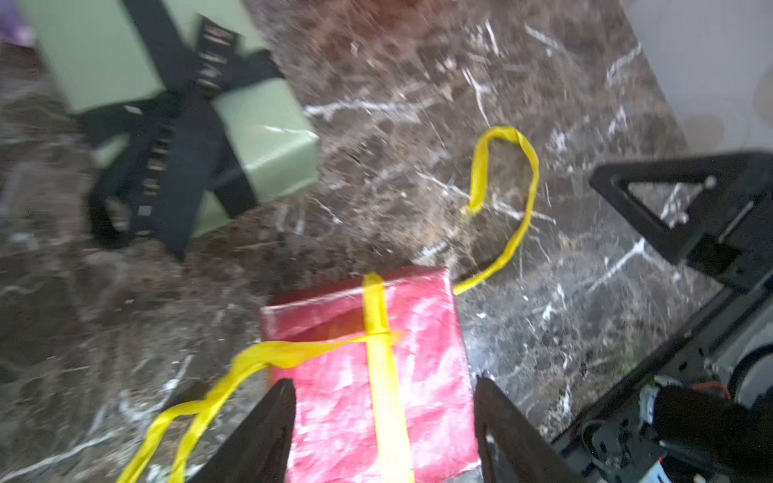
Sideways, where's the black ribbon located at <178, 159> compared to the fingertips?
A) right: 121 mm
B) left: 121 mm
B
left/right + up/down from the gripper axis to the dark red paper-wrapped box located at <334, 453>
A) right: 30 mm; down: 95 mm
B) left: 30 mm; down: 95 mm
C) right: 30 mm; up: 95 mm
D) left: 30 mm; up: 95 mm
B
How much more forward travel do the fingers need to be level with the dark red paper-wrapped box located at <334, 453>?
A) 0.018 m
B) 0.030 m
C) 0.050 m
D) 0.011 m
B
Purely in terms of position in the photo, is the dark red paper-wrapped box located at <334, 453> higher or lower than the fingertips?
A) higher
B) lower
B
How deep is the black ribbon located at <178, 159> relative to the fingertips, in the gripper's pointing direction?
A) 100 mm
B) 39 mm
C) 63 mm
A
